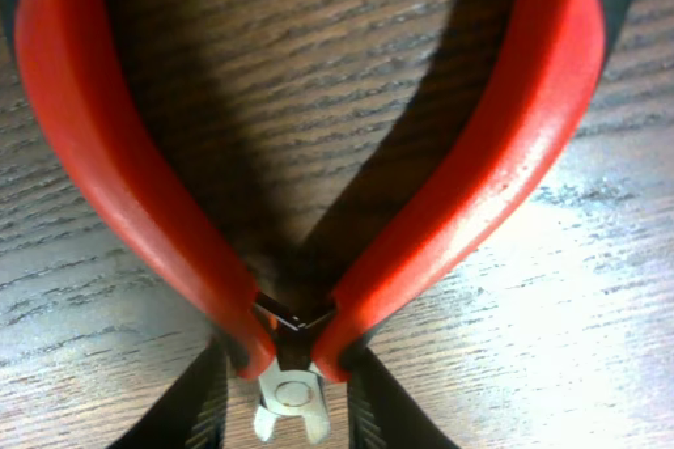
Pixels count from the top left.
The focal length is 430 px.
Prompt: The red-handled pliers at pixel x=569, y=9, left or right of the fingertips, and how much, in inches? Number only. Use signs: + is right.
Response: 1.3

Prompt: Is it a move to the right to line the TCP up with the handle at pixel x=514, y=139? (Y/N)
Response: Y

